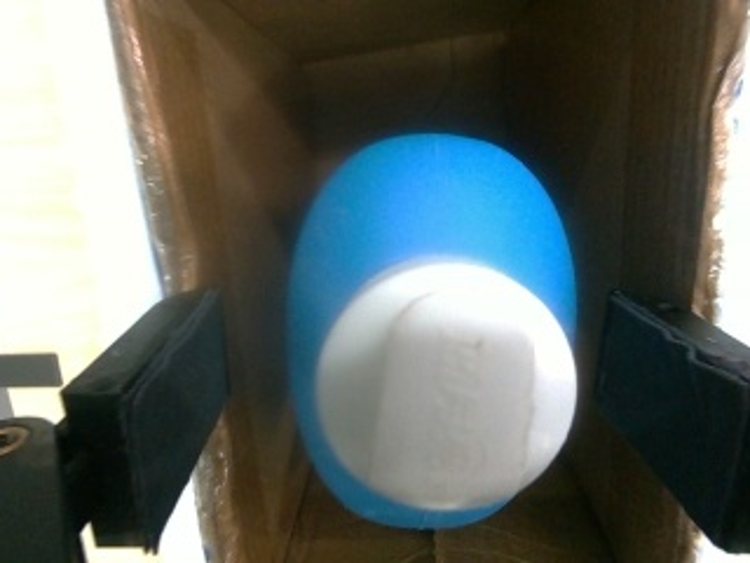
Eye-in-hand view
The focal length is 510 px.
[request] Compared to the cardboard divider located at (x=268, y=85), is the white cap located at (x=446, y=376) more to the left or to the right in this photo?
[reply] Right
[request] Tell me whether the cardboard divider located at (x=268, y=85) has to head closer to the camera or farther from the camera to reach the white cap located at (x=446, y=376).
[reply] Closer
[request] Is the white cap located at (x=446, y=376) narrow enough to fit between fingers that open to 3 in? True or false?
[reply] True
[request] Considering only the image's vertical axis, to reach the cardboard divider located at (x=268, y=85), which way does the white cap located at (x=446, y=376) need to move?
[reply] Up
